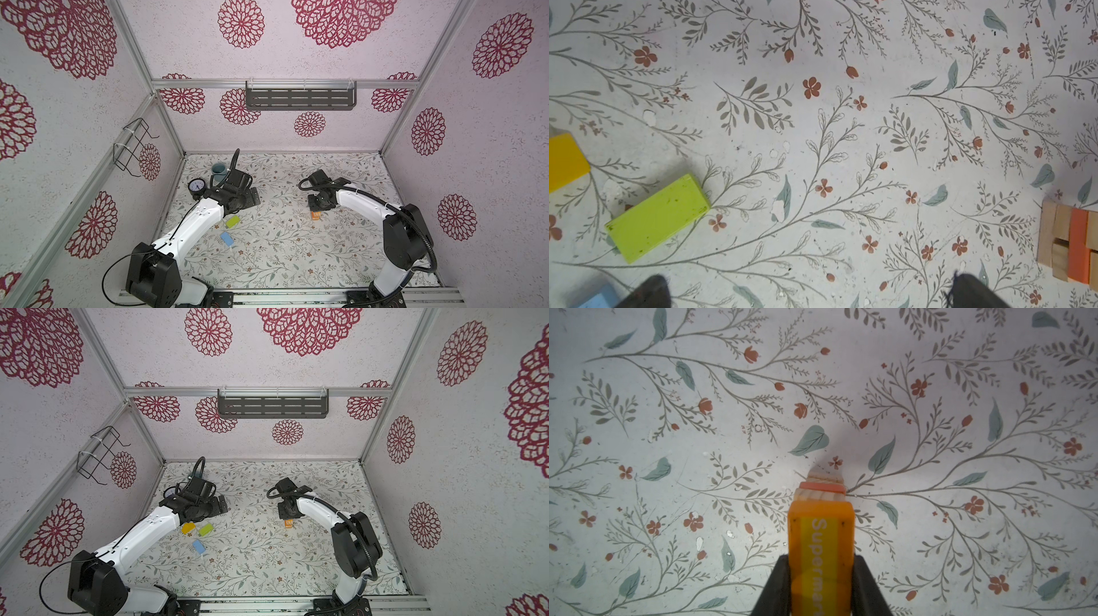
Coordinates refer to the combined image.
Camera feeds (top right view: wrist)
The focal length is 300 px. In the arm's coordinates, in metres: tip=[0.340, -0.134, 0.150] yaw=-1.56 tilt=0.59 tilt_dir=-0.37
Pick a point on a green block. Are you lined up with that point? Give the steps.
Green block: at (658, 218)
Spot straight below the gripper: (767, 205)
Offset right in the picture ≈ -0.075 m
Offset up in the picture ≈ -0.001 m
Picture right, in the arm's axes = (cos(yaw), sin(yaw)) = (cos(-1.56), sin(-1.56)) = (0.011, -1.000)
Picture up, in the arm's axes = (-sin(yaw), cos(yaw)) = (1.000, 0.011)
Move = offset right × picture right + offset up × picture up = -0.075 × (0.011, -1.000) + (-0.001) × (1.000, 0.011) = (-0.002, 0.075) m
Target = tip + move = (0.340, -0.134) + (-0.002, 0.075) = (0.338, -0.059) m
Length of the move = √((-0.002)² + 0.075²) = 0.075 m
Lined up (within 0.02 m)? 0.075 ≥ 0.02, so no
